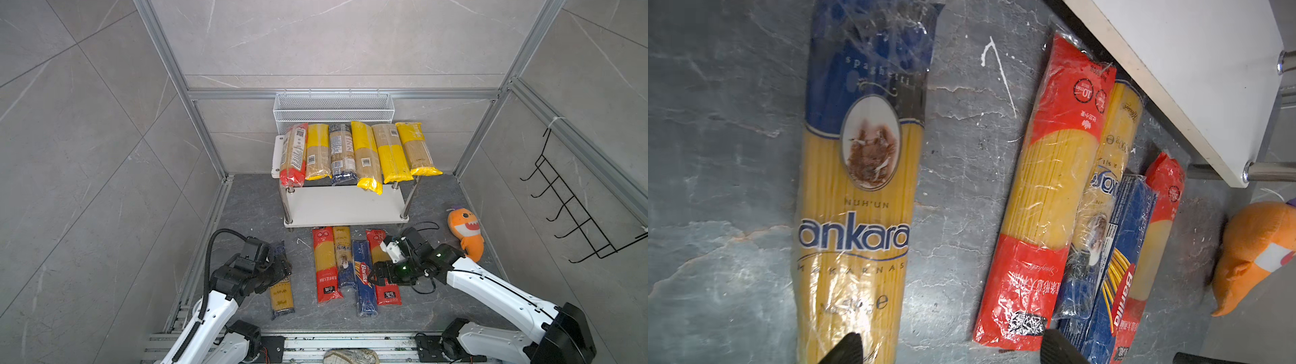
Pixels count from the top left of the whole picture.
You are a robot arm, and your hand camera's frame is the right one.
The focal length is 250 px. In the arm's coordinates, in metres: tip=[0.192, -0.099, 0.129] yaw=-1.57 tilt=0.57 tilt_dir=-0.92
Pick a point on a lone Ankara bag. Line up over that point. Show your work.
Lone Ankara bag: at (856, 212)
Where the gripper would land: (892, 268)
Gap right in the picture ≈ -0.022 m
Gap up in the picture ≈ 0.040 m
Picture right, in the arm's axes = (cos(yaw), sin(yaw)) = (cos(-1.57), sin(-1.57)) = (0.001, -1.000)
Picture up, in the arm's axes = (-sin(yaw), cos(yaw)) = (1.000, 0.001)
Move = gap right × picture right + gap up × picture up = -0.022 × (0.001, -1.000) + 0.040 × (1.000, 0.001) = (0.040, 0.022) m
Goal = tip + move = (0.192, -0.099) + (0.040, 0.022) = (0.232, -0.077) m
Distance to move = √(0.040² + 0.022²) = 0.046 m
Lined up to begin with (within 0.02 m)? 0.046 ≥ 0.02, so no
